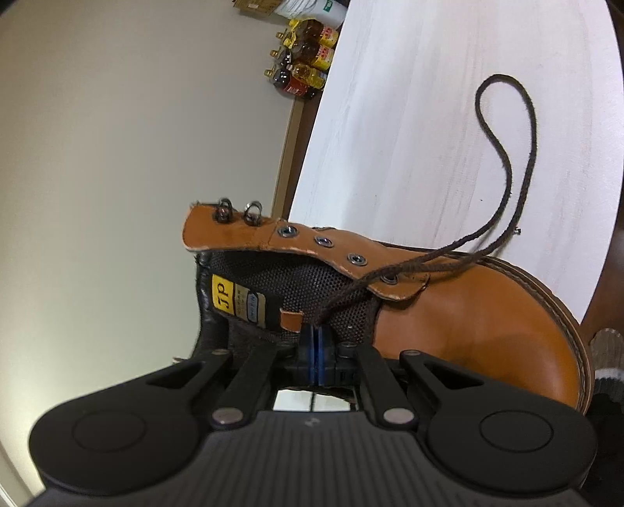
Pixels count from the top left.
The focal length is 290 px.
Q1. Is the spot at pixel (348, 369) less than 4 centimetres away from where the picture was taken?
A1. no

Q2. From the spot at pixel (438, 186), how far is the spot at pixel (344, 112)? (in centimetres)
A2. 16.1 centimetres

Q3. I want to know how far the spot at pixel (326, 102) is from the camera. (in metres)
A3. 0.333 metres

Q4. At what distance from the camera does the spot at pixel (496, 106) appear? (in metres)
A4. 0.149 metres

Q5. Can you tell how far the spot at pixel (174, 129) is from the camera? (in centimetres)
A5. 135.8 centimetres

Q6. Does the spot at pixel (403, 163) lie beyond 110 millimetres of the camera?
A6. yes

